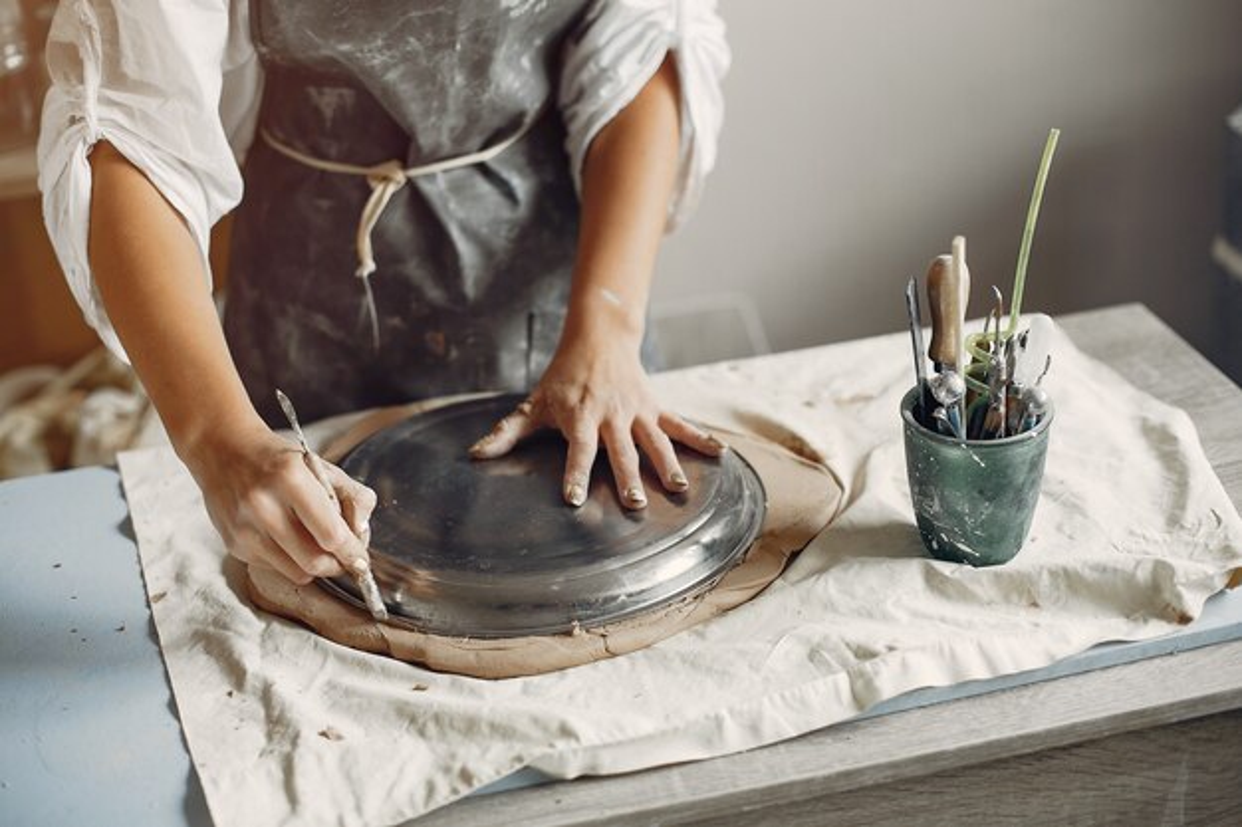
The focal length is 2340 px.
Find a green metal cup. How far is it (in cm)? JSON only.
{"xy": [973, 488], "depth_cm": 161.8}
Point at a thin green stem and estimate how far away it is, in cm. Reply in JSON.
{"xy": [1030, 231], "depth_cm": 162.1}
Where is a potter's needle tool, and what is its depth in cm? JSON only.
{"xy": [332, 494], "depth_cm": 157.7}
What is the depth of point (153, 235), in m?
1.731
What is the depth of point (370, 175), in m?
1.948
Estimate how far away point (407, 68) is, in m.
1.878
